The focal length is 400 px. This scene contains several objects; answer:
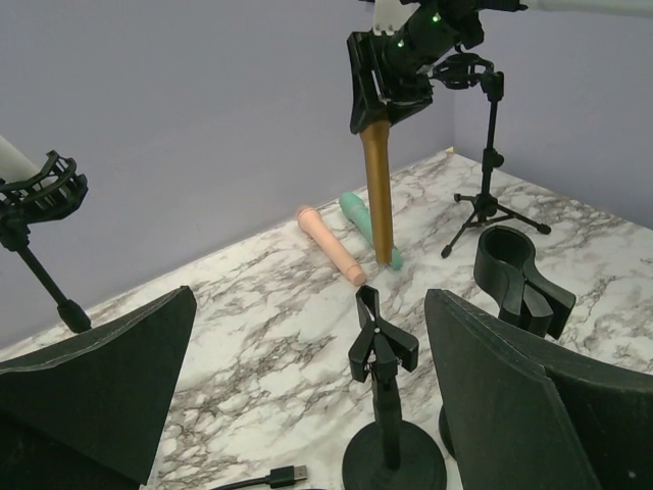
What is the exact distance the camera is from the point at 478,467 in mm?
100

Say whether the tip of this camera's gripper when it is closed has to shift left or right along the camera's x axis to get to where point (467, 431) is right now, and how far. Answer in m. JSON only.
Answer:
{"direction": "right", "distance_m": 0.044}

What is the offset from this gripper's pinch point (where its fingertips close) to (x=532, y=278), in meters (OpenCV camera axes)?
(0.162, 0.003, 0.155)

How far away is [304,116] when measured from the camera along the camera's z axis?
77.7 centimetres

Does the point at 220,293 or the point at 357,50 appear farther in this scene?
the point at 220,293

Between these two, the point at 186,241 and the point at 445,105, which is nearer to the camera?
the point at 186,241

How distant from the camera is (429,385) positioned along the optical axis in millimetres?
503

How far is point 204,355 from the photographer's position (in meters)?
0.591

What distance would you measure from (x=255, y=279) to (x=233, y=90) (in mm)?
329

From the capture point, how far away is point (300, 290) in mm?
677

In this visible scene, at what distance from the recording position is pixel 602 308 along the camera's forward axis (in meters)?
0.559

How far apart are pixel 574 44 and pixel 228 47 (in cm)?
60.0

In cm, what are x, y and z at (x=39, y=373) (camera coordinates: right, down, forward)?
(-5.5, 2.3, 7.4)

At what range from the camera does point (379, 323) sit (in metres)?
0.301

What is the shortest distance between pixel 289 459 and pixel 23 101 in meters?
0.585

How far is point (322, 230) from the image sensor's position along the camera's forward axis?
74.8 cm

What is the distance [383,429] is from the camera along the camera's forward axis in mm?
361

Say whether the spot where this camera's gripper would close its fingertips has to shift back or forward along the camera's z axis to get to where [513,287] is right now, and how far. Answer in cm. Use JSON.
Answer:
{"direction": "forward", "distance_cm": 15.2}

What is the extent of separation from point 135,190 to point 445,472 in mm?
617

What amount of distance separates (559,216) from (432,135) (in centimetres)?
37.7

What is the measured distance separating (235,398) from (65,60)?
1.693ft

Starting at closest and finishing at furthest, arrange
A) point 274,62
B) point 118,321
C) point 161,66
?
point 118,321 < point 161,66 < point 274,62

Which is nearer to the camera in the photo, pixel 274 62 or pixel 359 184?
pixel 274 62

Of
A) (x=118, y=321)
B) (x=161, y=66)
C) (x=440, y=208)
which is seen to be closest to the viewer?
(x=118, y=321)

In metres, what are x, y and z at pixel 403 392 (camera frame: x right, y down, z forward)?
(0.093, 0.179, 0.500)

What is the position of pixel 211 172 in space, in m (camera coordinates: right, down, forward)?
(-0.215, -0.142, 0.729)

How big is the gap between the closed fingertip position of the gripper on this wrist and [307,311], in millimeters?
491
